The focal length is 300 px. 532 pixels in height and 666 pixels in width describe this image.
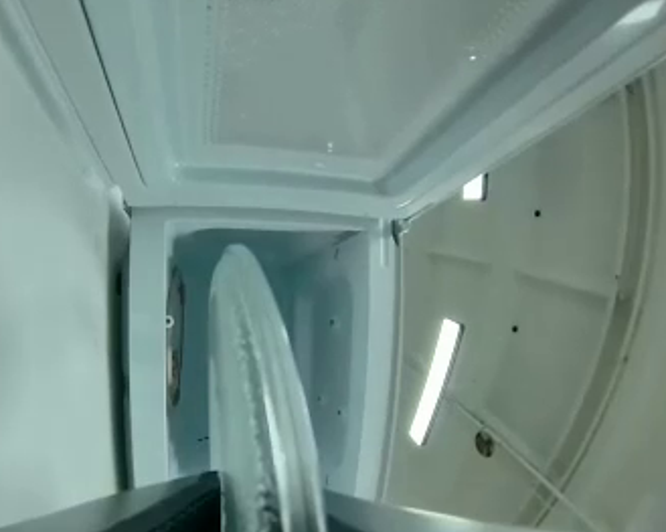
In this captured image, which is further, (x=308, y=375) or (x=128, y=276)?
(x=308, y=375)

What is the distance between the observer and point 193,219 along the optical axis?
8.84 inches

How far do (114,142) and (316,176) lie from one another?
131 millimetres

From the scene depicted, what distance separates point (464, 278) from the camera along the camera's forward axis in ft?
11.32

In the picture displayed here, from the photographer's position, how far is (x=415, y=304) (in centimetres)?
402.4

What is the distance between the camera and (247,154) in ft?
0.60

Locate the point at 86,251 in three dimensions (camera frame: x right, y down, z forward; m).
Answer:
(-0.161, -0.016, 0.160)

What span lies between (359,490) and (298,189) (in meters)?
0.27

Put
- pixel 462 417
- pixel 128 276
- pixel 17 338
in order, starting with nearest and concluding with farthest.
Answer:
pixel 17 338, pixel 128 276, pixel 462 417

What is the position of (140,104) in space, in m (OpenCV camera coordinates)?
(-0.084, -0.082, 0.120)

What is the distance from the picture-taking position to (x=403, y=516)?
0.219ft

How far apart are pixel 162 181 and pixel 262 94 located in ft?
0.30

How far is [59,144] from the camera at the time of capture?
121 mm

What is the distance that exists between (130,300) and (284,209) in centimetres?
14.1

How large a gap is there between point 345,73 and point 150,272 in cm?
18.2

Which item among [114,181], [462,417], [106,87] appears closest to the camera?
[106,87]

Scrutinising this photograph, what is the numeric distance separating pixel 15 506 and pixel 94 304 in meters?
0.14

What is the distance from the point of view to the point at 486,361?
3019 millimetres

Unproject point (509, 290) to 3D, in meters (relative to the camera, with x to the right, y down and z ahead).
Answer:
(1.699, 0.184, 2.955)

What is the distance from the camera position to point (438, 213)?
12.777 feet

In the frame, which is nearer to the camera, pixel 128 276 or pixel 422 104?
pixel 422 104

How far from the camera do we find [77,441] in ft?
0.40

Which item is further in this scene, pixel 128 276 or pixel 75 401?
pixel 128 276
